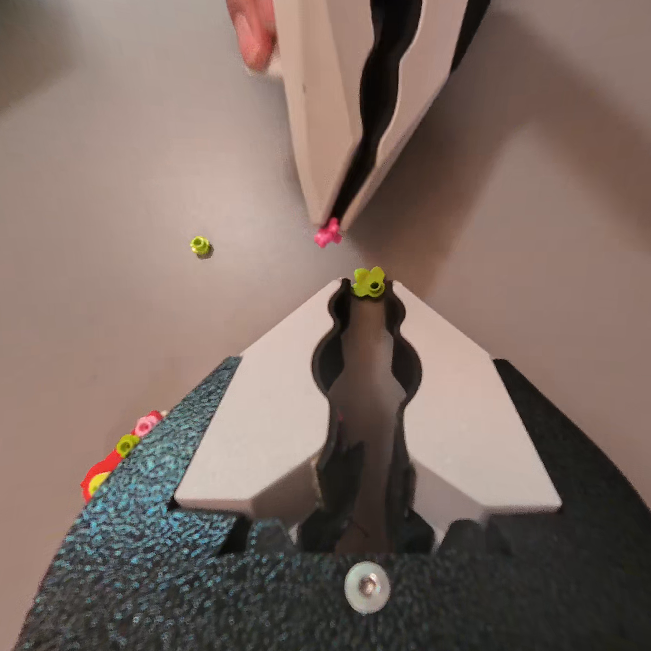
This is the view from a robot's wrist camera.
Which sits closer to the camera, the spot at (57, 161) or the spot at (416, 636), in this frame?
The spot at (416, 636).
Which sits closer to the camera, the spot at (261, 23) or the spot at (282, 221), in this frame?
The spot at (261, 23).
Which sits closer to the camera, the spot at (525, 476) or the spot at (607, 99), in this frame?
The spot at (525, 476).
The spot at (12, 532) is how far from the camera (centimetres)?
14.4 cm.
